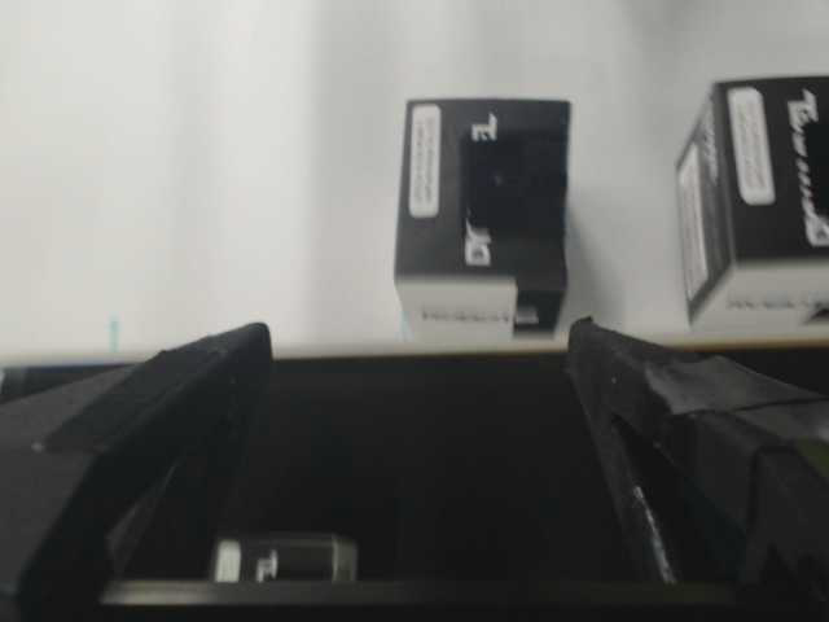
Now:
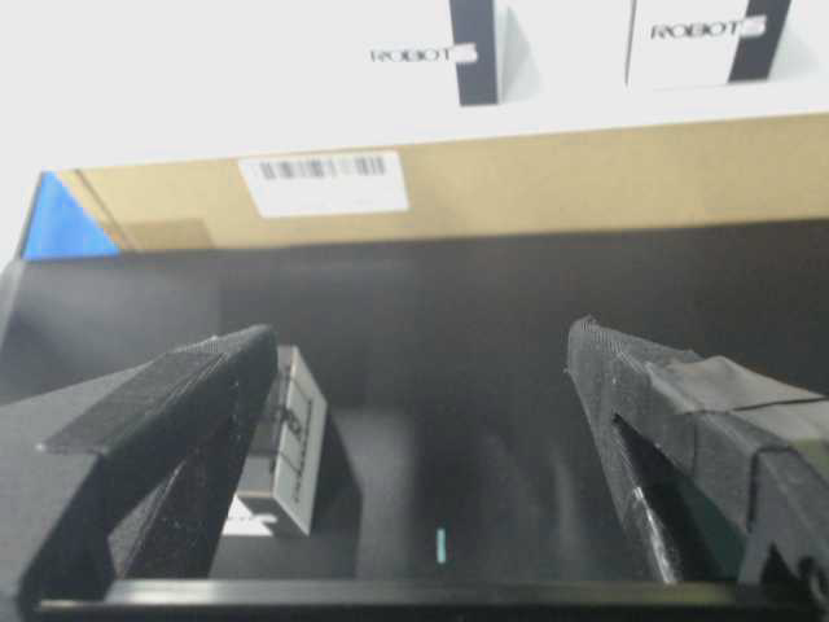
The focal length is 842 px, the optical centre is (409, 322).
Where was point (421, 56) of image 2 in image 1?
[478, 319]
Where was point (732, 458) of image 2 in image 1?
on the gripper
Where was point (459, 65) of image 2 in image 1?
[517, 324]
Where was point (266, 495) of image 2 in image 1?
out of view
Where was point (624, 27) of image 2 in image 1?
[691, 258]
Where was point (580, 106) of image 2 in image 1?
hidden
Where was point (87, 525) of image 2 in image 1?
on the gripper
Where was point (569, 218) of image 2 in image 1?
hidden
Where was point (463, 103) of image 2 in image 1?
[516, 339]
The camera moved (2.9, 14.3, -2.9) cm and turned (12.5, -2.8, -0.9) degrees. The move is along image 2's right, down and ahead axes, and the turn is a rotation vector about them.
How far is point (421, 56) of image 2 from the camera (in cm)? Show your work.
Match in image 1: (478, 319)
Lens distortion: small
With the camera's turn undone = (478, 319) rotated by (-12.5, 2.8, 0.9) degrees = (520, 508)
Shift in y = 508 - 56 = 452 px
Pixels from centre = 508 - 322 = 186 px
Depth = (focal length * move down - pixels from centre * move ahead) / shift = (842 * 14.3 - 186 * (-2.9)) / 452 = (12040.6 - (-539.4)) / 452 = 12580 / 452 = 27.8 cm
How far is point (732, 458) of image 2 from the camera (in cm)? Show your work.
Match in image 1: it moves with the camera, so can't triangulate
Estimated depth ≈ 10.4 cm
